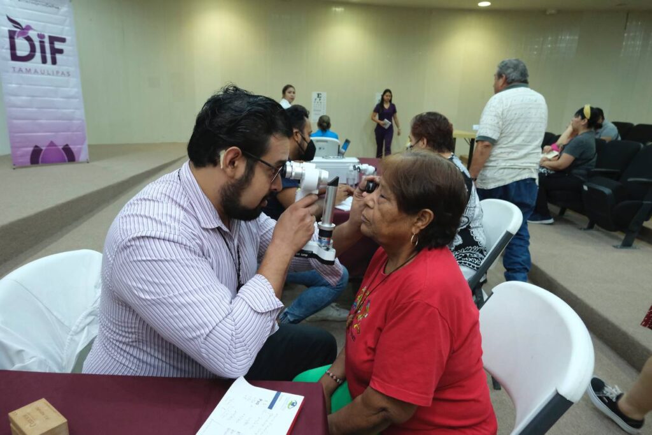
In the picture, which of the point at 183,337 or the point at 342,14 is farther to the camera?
the point at 342,14

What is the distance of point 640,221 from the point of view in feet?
11.2

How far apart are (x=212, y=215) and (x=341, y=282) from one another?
4.02 ft

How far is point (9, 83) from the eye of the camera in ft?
12.5

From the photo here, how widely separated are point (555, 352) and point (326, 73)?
790 cm

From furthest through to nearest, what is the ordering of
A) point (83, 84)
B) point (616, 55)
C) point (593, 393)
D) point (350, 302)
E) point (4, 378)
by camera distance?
point (616, 55)
point (83, 84)
point (350, 302)
point (593, 393)
point (4, 378)

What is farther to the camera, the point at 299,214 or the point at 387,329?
the point at 299,214

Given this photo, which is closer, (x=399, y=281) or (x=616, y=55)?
(x=399, y=281)

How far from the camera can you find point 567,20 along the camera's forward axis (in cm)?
791

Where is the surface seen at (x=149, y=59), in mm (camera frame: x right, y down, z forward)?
(-3201, -2865, 7059)

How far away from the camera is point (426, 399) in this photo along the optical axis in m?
0.84

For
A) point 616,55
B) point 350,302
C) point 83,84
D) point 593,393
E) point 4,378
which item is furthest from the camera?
point 616,55

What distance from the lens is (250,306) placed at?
873mm

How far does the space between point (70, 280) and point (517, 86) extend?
2.87 metres

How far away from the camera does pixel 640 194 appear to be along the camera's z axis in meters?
3.50

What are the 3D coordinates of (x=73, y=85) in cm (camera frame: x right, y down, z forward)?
(-278, -145, 428)

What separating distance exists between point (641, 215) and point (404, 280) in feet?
11.7

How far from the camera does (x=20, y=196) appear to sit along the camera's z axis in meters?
3.09

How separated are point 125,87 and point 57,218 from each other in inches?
192

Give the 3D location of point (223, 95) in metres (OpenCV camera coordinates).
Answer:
(-0.28, -0.33, 1.05)

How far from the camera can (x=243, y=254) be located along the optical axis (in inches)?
47.1

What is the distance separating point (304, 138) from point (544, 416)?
77.3 inches

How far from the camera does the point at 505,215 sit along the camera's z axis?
200 centimetres
